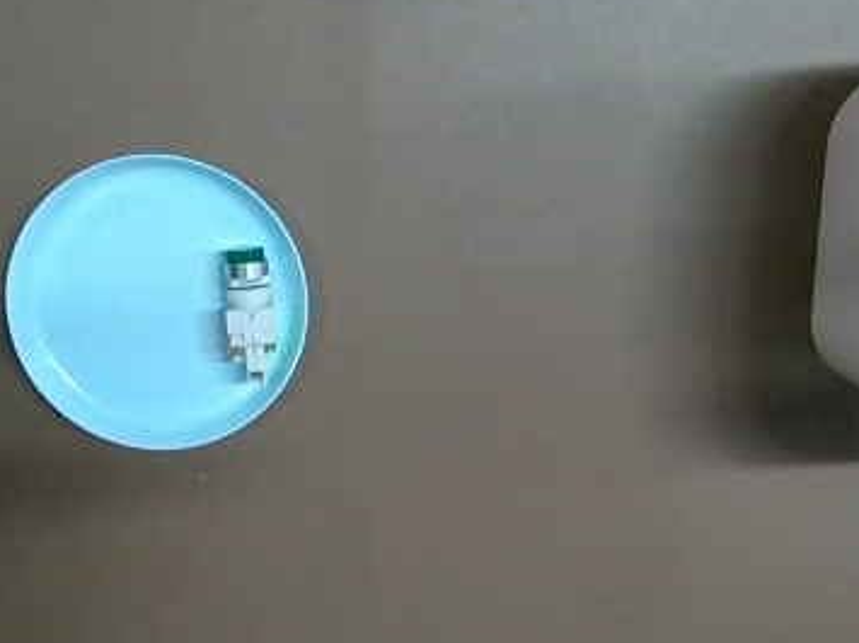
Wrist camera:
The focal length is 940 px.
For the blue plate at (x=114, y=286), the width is 7.3 inches.
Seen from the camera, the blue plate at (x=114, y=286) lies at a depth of 23.0 inches.
